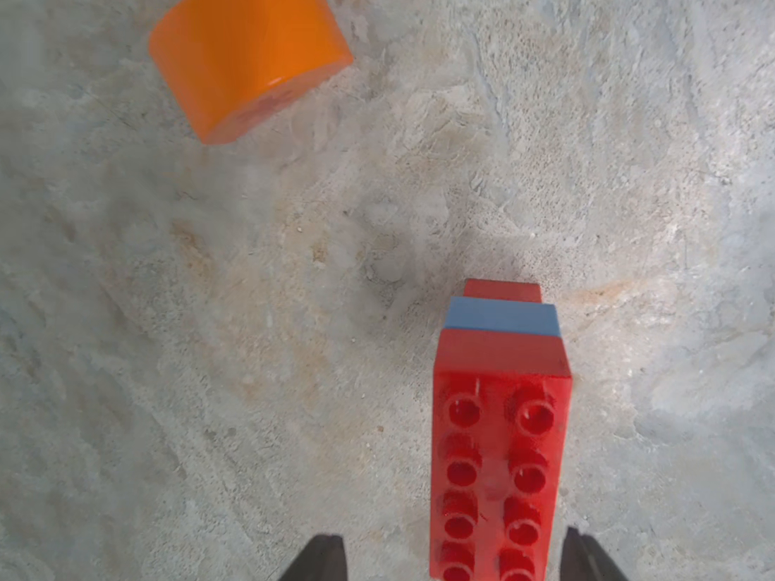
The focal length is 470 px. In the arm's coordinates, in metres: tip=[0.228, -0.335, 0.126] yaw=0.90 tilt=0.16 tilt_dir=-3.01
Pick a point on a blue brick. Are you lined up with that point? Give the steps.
Blue brick: pixel (475, 313)
Spot straight below the gripper: (465, 479)
Error right in the picture ≈ 0.000 m
Error up in the picture ≈ 0.028 m
Picture right, in the arm's axes = (cos(yaw), sin(yaw)) = (cos(0.90), sin(0.90)) = (0.622, 0.783)
Picture up, in the arm's axes = (-sin(yaw), cos(yaw)) = (-0.783, 0.622)
Move = error right × picture right + error up × picture up = 0.000 × (0.622, 0.783) + 0.028 × (-0.783, 0.622) = (-0.022, 0.017) m
New position = tip + move = (0.228, -0.335) + (-0.022, 0.017) = (0.206, -0.318) m
Distance to move = √((-0.022)² + 0.017²) = 0.028 m
Lined up (within 0.02 m)? 0.028 ≥ 0.02, so no
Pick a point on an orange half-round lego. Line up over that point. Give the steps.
Orange half-round lego: pixel (249, 43)
Spot straight below the gripper: (465, 479)
Error right in the picture ≈ -0.072 m
Error up in the picture ≈ 0.096 m
Picture right, in the arm's axes = (cos(yaw), sin(yaw)) = (cos(0.90), sin(0.90)) = (0.622, 0.783)
Picture up, in the arm's axes = (-sin(yaw), cos(yaw)) = (-0.783, 0.622)
Move = error right × picture right + error up × picture up = -0.072 × (0.622, 0.783) + 0.096 × (-0.783, 0.622) = (-0.120, 0.003) m
New position = tip + move = (0.228, -0.335) + (-0.120, 0.003) = (0.108, -0.332) m
Distance to move = √((-0.120)² + 0.003²) = 0.120 m
Already lined up (within 0.02 m)? 0.120 ≥ 0.02, so no
